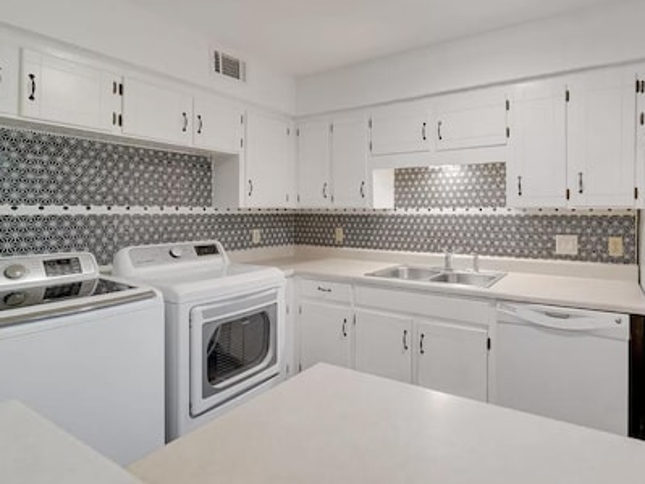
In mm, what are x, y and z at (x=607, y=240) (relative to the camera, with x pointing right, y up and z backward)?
(1638, 3, -2370)

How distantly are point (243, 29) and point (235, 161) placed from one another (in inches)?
33.8

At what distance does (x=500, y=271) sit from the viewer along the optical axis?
2.78 m

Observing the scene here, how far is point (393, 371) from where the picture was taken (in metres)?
2.66

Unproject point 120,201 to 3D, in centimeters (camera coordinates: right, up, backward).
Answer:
(-114, 25, -285)

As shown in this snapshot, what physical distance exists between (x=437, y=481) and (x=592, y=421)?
1.50 m

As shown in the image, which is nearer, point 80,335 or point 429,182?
point 80,335

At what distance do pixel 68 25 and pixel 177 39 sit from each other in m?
0.54

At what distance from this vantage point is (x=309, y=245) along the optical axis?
3928mm

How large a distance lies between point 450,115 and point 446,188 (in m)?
0.56

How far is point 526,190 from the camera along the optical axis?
2.41m

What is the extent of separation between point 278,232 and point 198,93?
4.54ft

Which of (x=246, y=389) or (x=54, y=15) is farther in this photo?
(x=246, y=389)

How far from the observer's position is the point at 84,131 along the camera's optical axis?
2.51 metres

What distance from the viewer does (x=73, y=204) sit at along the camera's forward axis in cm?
267

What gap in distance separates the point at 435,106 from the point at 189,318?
1.84m

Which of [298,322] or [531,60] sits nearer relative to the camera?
[531,60]

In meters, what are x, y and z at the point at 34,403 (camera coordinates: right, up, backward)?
(-0.98, -0.56, -1.84)

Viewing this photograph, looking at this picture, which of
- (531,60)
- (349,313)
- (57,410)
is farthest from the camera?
(349,313)

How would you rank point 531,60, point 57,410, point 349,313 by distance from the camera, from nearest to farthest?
point 57,410 → point 531,60 → point 349,313

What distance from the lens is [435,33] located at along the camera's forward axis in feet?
8.20

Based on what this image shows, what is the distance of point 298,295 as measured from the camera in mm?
3165

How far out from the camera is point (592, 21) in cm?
205
